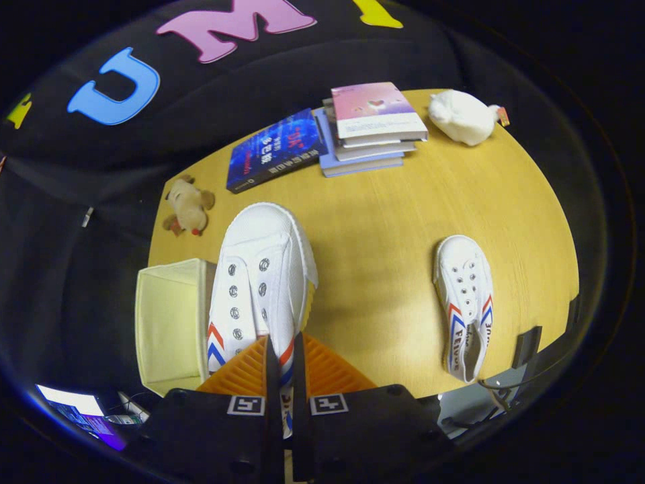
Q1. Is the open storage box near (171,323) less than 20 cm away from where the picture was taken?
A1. No

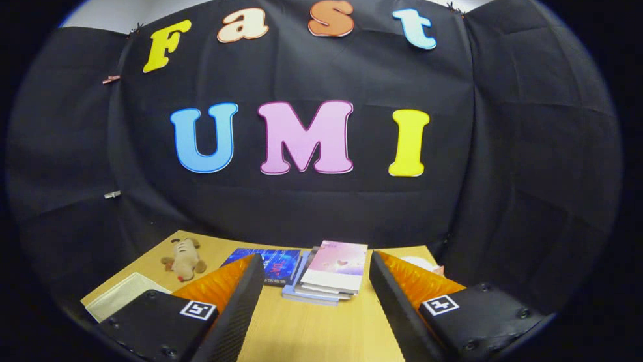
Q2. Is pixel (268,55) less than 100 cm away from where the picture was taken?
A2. Yes

